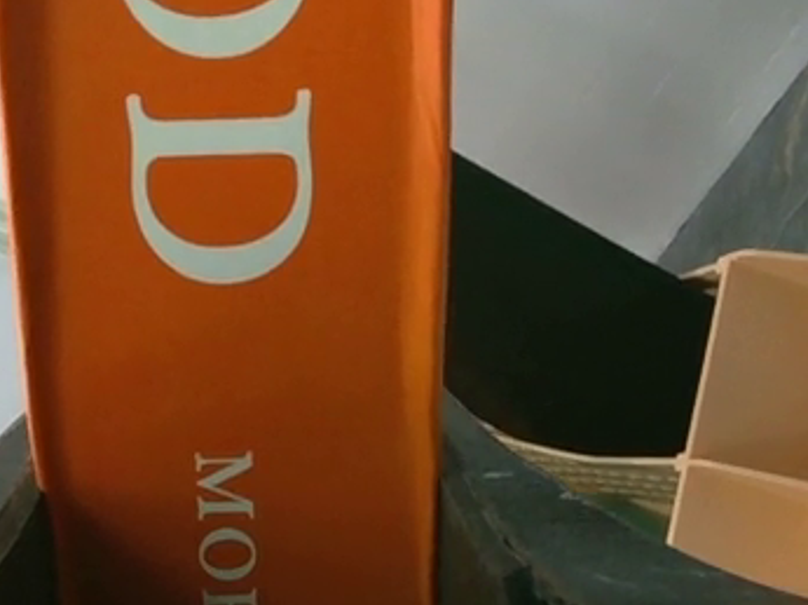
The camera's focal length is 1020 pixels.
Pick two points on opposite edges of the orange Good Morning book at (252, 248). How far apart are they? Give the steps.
Actual size ≈ 3.7 cm
Opposite edges: (15, 248), (443, 248)
Size in pixels = 443 - 15 = 428 px
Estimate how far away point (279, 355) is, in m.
0.09
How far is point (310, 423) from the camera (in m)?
0.09
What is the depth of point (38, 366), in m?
0.09
